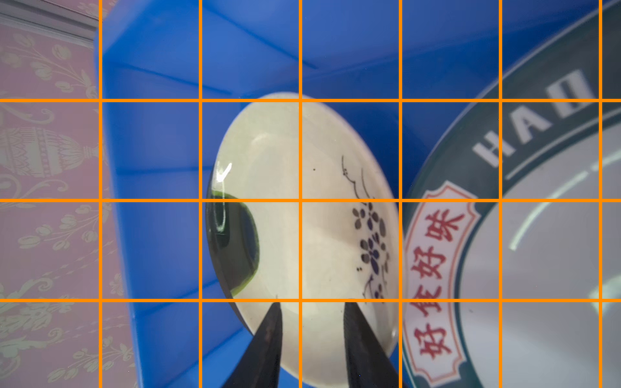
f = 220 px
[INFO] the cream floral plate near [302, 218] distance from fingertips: 5.4 centimeters
